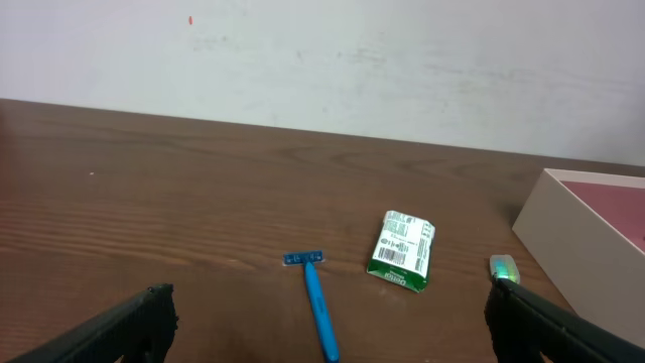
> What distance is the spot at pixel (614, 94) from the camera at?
~590 mm.
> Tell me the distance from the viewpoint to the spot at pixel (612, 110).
~606 mm.
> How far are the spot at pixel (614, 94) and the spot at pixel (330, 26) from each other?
~530 mm.
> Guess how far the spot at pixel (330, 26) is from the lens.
~528 mm.
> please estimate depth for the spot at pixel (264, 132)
~590 mm.
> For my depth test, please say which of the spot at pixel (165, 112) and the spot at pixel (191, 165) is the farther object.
The spot at pixel (165, 112).
